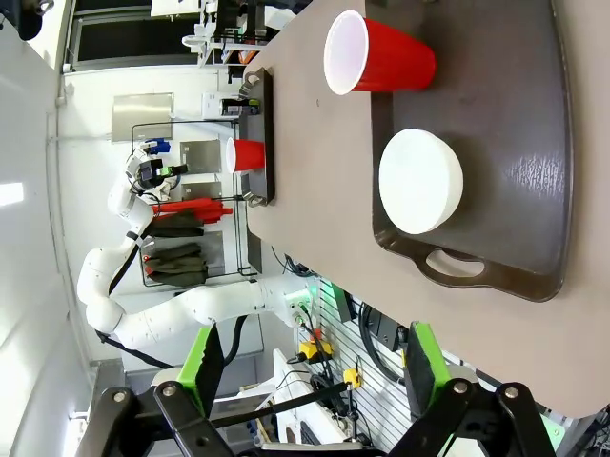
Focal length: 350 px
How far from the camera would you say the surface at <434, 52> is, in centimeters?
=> 35.1
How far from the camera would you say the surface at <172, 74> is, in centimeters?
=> 335.4
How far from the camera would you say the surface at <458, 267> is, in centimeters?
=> 36.5
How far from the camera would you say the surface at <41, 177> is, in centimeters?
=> 274.4
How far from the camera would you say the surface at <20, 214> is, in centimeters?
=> 234.2
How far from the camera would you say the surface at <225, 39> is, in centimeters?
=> 249.5
